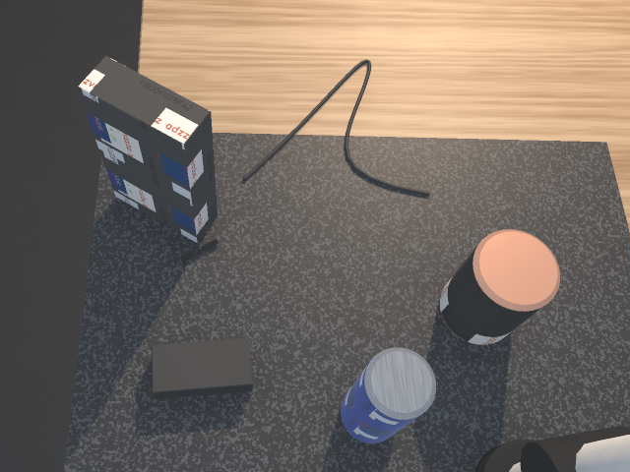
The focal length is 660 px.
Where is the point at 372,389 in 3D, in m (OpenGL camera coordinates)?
(0.041, -0.111, -0.481)

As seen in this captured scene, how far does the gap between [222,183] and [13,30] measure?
1507mm

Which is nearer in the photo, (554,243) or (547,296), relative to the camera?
(547,296)

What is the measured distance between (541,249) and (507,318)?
0.065m

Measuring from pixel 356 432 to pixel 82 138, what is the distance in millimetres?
1414

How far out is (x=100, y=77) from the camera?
514mm

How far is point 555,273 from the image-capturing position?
1.846 ft

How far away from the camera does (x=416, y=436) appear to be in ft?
1.978

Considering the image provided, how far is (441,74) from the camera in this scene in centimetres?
78.2

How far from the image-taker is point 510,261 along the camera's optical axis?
56.3 cm

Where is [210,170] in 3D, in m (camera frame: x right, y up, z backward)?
(-0.093, 0.058, -0.581)

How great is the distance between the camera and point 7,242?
5.249 feet

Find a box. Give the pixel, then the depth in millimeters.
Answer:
(153, 147), 527 millimeters

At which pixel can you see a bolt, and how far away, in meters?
(197, 252), 0.648 meters

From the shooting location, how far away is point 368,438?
1.859 feet

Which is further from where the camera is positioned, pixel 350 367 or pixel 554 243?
pixel 554 243

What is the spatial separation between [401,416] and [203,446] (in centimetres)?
19.7

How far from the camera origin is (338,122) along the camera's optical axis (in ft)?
2.423

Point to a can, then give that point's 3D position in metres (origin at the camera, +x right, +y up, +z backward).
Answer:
(388, 395), at (0.053, -0.115, -0.480)

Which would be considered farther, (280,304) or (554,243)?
(554,243)
